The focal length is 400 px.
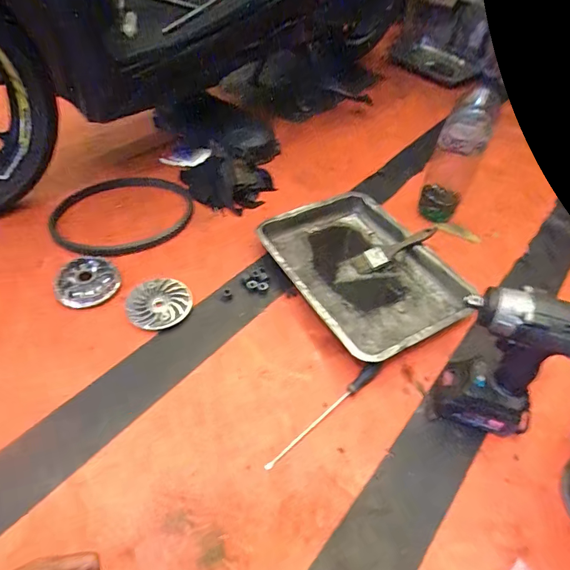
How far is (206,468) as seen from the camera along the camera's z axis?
1.833ft

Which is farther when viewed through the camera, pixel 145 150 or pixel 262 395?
pixel 145 150

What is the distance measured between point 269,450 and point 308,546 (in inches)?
5.07

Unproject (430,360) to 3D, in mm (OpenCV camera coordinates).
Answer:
(255, 132, 703)

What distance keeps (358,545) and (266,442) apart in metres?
0.17

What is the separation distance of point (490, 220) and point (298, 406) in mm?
925

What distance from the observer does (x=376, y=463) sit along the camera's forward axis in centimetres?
57.4

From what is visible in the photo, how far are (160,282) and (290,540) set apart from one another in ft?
1.56

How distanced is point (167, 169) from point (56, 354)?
569 millimetres

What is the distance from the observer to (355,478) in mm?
562

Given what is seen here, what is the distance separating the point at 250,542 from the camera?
0.50 meters

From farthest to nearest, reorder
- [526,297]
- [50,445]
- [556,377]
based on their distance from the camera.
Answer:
[556,377]
[50,445]
[526,297]

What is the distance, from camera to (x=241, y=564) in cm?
48.4

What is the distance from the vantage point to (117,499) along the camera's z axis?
52.1 centimetres

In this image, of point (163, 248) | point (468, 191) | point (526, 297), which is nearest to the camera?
point (526, 297)

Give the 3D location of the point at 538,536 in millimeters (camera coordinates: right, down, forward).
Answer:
(335, 332, 531)

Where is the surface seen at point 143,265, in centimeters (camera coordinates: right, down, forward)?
(-28.2, -3.9, 80.1)

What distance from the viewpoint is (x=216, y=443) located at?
0.58m

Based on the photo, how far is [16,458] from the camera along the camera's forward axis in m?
0.57

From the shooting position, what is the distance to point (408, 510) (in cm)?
53.7

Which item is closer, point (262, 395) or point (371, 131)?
point (262, 395)

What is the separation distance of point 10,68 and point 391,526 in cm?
98.4

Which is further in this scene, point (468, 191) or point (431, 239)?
point (468, 191)
